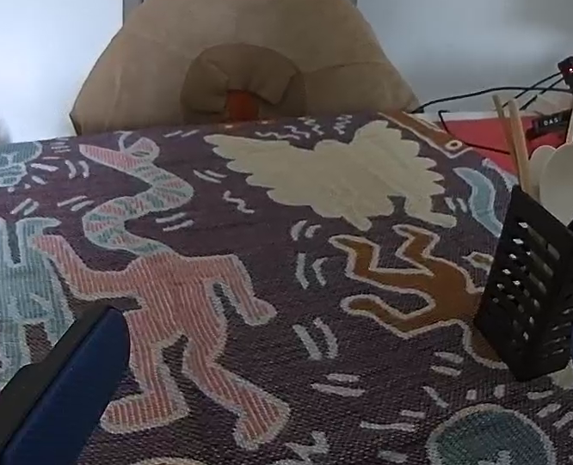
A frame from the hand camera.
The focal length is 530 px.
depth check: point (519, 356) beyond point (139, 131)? no
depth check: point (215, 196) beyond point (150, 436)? yes
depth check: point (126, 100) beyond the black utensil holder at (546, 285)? yes
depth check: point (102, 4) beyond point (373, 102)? yes
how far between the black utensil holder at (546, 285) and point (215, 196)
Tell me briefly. They're about 332 mm apart.
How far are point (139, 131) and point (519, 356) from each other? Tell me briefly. My estimate is 514 mm.
